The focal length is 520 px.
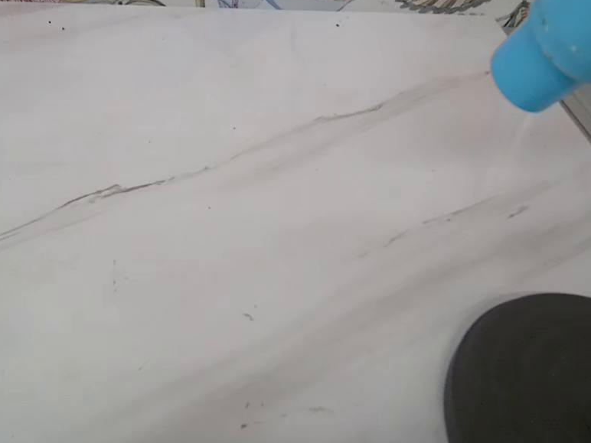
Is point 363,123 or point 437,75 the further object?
point 437,75

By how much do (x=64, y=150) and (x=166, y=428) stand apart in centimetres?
17.2

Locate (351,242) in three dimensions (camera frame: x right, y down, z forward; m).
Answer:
(0.027, 0.009, 0.261)

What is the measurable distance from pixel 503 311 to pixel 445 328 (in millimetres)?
25

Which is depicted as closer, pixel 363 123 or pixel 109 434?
pixel 109 434

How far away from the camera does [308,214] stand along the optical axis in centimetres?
27.1

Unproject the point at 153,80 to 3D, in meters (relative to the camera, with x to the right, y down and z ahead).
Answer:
(-0.099, -0.091, 0.346)

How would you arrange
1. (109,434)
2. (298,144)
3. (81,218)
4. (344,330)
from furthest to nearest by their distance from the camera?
(298,144), (81,218), (344,330), (109,434)

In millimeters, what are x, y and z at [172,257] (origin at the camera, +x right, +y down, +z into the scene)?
(-60, 15, 241)

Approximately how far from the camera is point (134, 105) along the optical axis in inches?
12.73

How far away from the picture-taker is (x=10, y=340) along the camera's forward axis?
203 mm

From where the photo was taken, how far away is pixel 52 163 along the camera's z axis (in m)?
0.278

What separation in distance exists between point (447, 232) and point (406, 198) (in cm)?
2.9

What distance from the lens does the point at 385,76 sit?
14.67 inches

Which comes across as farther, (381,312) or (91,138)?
(91,138)

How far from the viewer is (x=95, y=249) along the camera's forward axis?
240 millimetres

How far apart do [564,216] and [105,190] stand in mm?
249

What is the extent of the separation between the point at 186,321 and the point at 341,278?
0.242 ft

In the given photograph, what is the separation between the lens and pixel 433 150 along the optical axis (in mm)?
319

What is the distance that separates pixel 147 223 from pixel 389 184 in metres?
0.134

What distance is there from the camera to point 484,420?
19.3cm

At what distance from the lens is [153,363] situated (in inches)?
8.01

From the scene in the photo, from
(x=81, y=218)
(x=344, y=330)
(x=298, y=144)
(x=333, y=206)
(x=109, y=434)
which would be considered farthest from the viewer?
(x=298, y=144)
